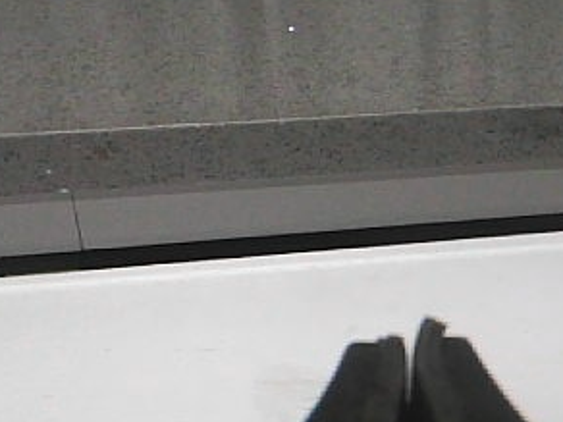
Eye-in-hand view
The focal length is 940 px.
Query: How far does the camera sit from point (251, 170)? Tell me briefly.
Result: Point (251, 170) sits about 577 mm away.
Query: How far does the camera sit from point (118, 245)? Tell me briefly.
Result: Point (118, 245) sits about 609 mm away.
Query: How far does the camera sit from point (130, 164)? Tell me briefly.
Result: Point (130, 164) sits about 572 mm away.
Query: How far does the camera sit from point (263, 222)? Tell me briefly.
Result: Point (263, 222) sits about 605 mm away.
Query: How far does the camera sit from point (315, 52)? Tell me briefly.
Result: Point (315, 52) sits about 653 mm away.
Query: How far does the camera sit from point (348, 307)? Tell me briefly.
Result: Point (348, 307) sits about 555 mm away.
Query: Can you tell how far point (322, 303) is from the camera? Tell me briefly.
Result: Somewhere near 560 mm.
